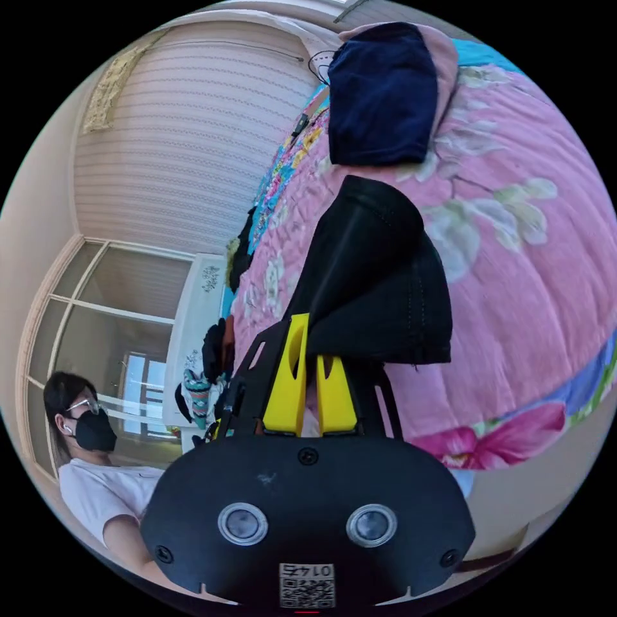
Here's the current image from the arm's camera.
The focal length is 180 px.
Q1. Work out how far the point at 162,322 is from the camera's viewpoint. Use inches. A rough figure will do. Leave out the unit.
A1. 61

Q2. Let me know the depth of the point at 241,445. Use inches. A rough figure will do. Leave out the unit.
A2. 2

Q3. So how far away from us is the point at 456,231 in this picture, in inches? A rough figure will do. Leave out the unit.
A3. 5

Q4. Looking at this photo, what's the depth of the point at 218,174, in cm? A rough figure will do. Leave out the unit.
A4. 133

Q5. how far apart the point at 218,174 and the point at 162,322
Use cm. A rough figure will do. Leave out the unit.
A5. 162

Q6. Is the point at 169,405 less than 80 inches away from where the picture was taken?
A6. Yes.

